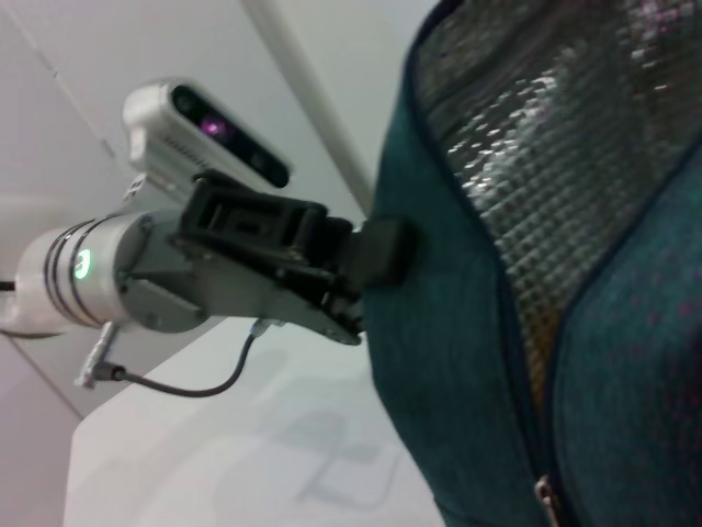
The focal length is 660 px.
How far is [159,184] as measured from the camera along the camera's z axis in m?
0.298

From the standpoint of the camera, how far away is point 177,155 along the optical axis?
0.952ft

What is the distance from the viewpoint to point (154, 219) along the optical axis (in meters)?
0.242

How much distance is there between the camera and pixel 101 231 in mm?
257

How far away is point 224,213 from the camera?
0.569 ft

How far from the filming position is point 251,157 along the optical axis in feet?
1.005

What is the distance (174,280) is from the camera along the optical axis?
22.7cm
